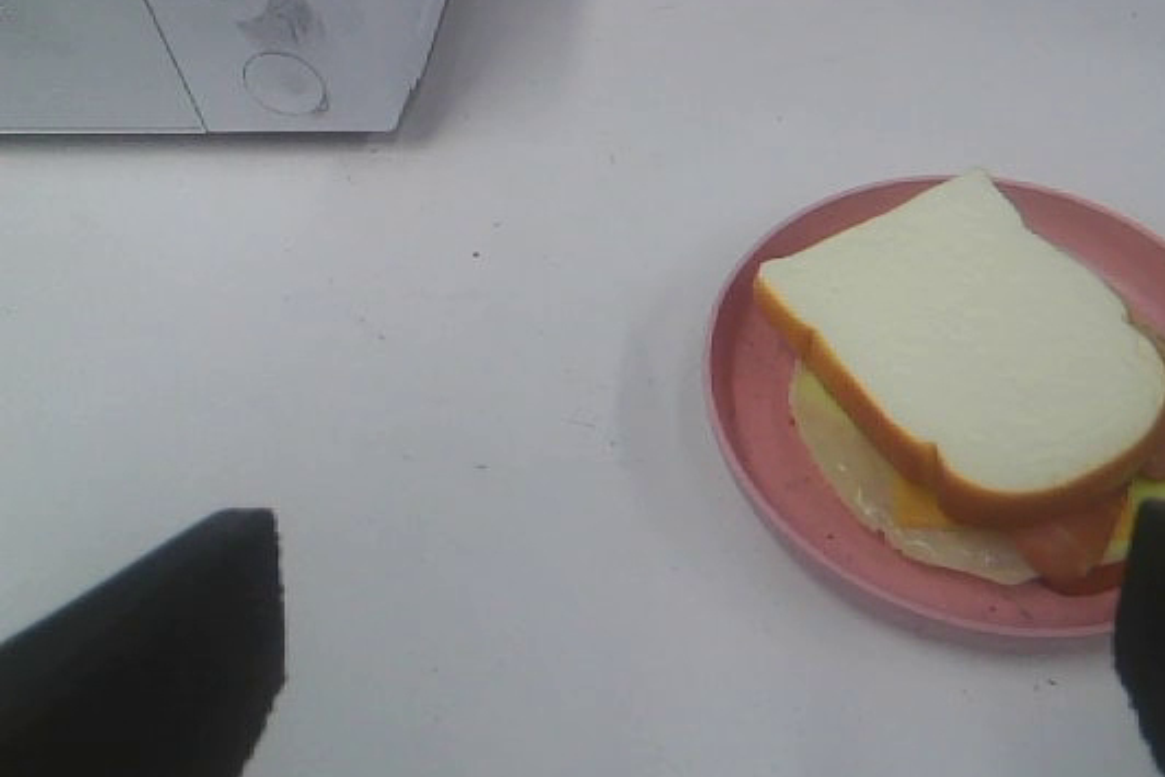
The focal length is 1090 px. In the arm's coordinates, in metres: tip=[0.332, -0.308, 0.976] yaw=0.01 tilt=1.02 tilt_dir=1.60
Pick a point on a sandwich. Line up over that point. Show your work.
Sandwich: at (962, 353)
Where the gripper would land: below the image
Offset right in the image ≈ 0.090 m
Offset up in the image ≈ 0.166 m
Image right, in the arm's axes = (cos(yaw), sin(yaw)) = (cos(0.01), sin(0.01)) = (1.000, 0.010)
Image up, in the arm's axes = (-sin(yaw), cos(yaw)) = (-0.010, 1.000)
Move = offset right * image right + offset up * image up = 0.090 * (1.000, 0.010) + 0.166 * (-0.010, 1.000) = (0.088, 0.167) m
New position = tip + move = (0.332, -0.308) + (0.088, 0.167) = (0.420, -0.141) m
Distance to move = sqrt(0.088^2 + 0.167^2) = 0.189 m
Already lined up (within 0.02 m)? 0.189 >= 0.02, so no
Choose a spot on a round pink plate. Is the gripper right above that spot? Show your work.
Round pink plate: at (756, 441)
Where the gripper would land: below the image
Offset right in the image ≈ 0.020 m
Offset up in the image ≈ 0.161 m
Image right, in the arm's axes = (cos(yaw), sin(yaw)) = (cos(0.01), sin(0.01)) = (1.000, 0.010)
Image up, in the arm's axes = (-sin(yaw), cos(yaw)) = (-0.010, 1.000)
Move = offset right * image right + offset up * image up = 0.020 * (1.000, 0.010) + 0.161 * (-0.010, 1.000) = (0.018, 0.161) m
New position = tip + move = (0.332, -0.308) + (0.018, 0.161) = (0.350, -0.147) m
Distance to move = sqrt(0.018^2 + 0.161^2) = 0.162 m
Lined up (within 0.02 m)? 0.162 >= 0.02, so no
